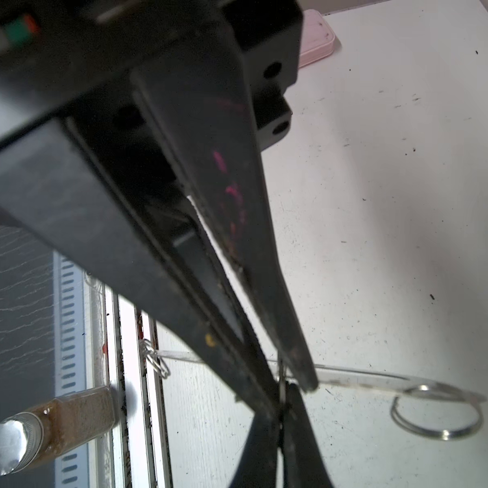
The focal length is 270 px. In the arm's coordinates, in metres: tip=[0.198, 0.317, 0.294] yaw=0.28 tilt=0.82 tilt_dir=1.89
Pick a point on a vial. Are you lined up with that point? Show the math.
Vial: at (30, 432)
Spot straight below the gripper: (286, 361)
Error right in the picture ≈ -0.226 m
Error up in the picture ≈ -0.048 m
Picture right, in the arm's axes = (cos(yaw), sin(yaw)) = (cos(0.28), sin(0.28)) = (0.961, 0.276)
Picture up, in the arm's axes = (-sin(yaw), cos(yaw)) = (-0.276, 0.961)
Move = error right * picture right + error up * picture up = -0.226 * (0.961, 0.276) + (-0.048) * (-0.276, 0.961) = (-0.204, -0.109) m
Goal = tip + move = (0.198, 0.317) + (-0.204, -0.109) = (-0.006, 0.208) m
Distance to move = sqrt((-0.204)^2 + (-0.109)^2) = 0.231 m
Lined up (within 0.02 m)? 0.231 >= 0.02, so no
